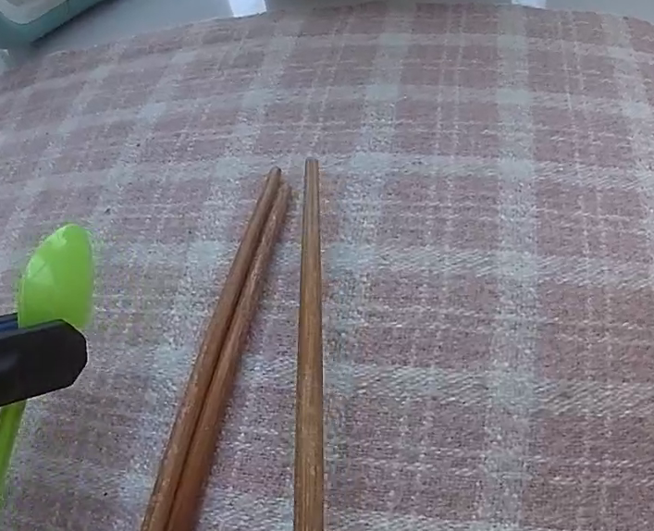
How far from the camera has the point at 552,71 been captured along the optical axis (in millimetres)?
208

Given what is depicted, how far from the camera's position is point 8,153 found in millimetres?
252

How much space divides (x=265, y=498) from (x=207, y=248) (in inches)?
3.36

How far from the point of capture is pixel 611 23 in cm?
22.4

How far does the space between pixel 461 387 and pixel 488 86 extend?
12.3 cm

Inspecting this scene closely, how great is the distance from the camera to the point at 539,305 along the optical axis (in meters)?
0.153

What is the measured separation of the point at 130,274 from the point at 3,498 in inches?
3.42

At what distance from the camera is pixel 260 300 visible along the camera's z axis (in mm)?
170

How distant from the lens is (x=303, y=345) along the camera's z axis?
0.149 metres

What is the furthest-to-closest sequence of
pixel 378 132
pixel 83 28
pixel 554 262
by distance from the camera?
1. pixel 83 28
2. pixel 378 132
3. pixel 554 262

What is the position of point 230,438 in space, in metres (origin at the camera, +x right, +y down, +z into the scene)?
(-0.026, 0.047, 0.147)

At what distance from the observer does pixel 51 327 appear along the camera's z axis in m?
0.137

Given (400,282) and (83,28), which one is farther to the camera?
(83,28)

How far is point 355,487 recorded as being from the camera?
13.4 centimetres

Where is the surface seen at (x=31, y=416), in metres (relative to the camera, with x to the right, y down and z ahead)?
(-0.097, 0.046, 0.164)

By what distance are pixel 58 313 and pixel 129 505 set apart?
0.190 feet

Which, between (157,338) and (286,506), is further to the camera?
(157,338)

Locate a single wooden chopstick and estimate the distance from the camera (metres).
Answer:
[309,354], 0.147 metres
